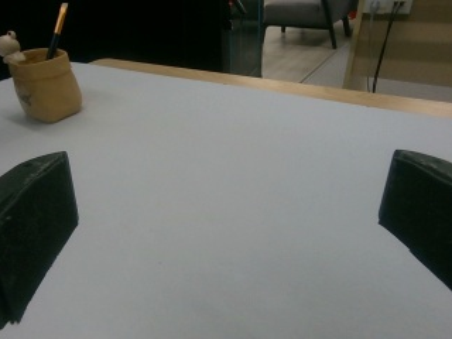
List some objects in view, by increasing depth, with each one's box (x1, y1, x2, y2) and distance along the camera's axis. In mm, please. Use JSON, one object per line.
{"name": "tan pen holder", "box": [8, 48, 82, 123], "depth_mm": 378}
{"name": "black paintbrush", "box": [47, 3, 68, 59], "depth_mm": 399}

